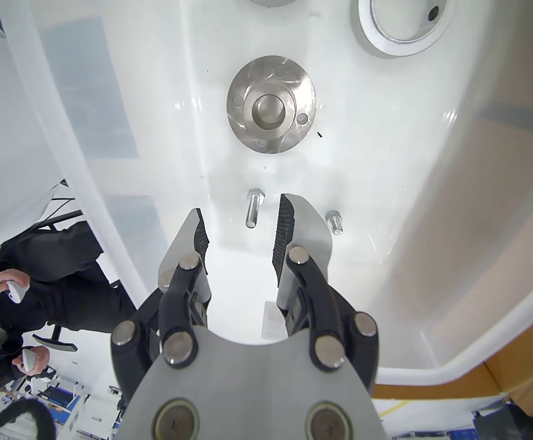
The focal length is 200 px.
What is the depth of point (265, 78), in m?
0.109
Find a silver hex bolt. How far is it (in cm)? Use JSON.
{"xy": [254, 207], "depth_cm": 16.0}
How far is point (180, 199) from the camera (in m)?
0.184
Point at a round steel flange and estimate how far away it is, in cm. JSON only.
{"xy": [269, 104], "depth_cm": 11.1}
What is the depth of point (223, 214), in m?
0.188
